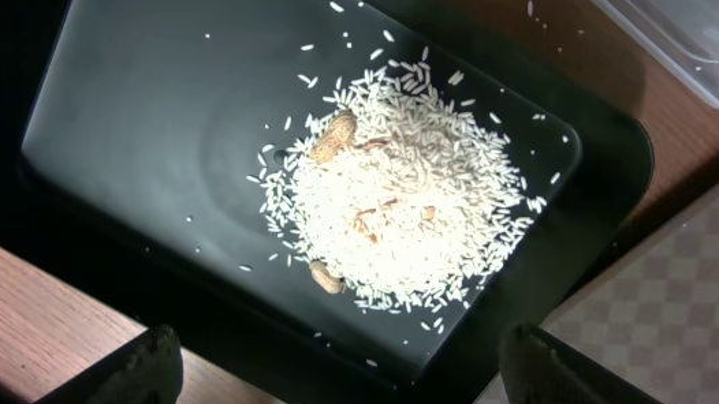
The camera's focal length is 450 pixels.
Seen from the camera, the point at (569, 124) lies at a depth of 208 millimetres.
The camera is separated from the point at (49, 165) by 226 millimetres.
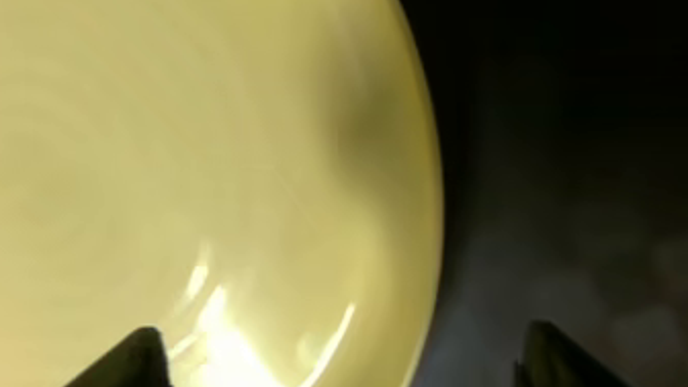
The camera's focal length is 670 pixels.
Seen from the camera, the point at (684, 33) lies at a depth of 126 millimetres.
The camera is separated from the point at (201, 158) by 148 millimetres.
